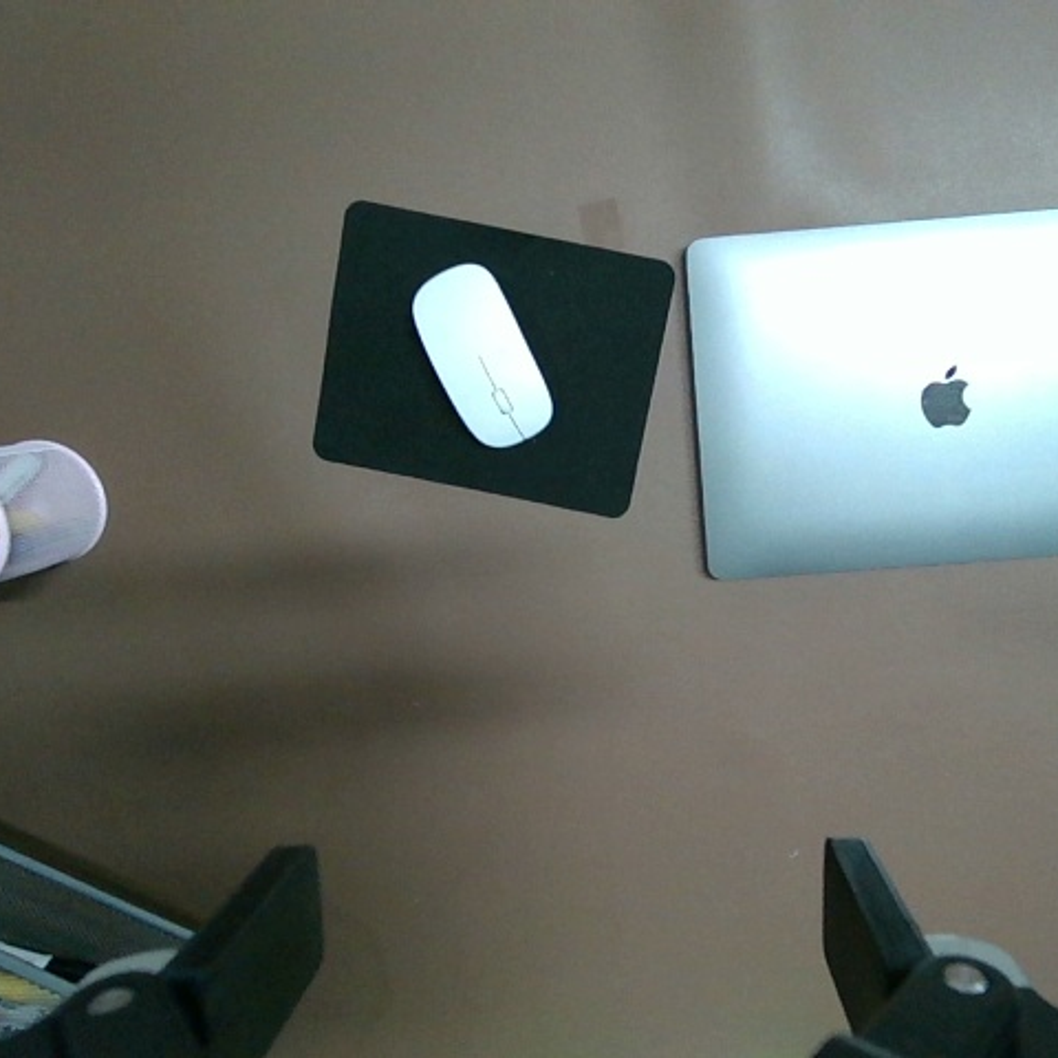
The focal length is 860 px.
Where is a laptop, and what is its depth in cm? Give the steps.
Pixel: (964, 386)
Edges: (938, 221), (962, 561)
Span in the image = sqrt((962 - 938)^2 + (561 - 221)^2) = 341 px
True span ≈ 20.8 cm
Distance from the camera = focal length * true span / span in the image = 860 * 20.8 / 341 = 52.5 cm
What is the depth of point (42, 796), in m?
0.600
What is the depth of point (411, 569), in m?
0.560
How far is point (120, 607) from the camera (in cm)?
57.2
